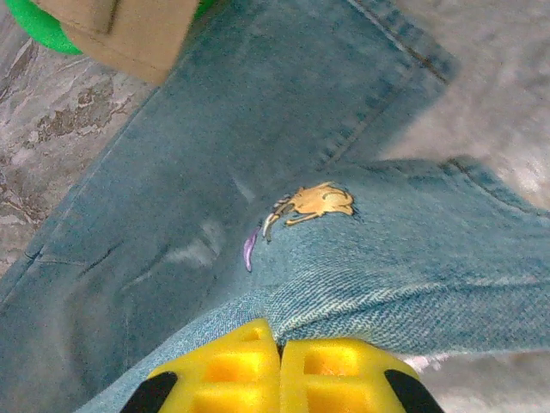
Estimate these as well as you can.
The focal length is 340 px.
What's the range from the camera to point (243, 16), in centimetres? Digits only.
27.3

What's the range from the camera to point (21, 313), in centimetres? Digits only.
40.9

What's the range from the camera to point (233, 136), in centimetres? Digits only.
28.5

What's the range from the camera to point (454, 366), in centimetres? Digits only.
23.6

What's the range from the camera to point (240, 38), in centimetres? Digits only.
27.6

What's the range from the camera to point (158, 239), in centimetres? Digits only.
32.3

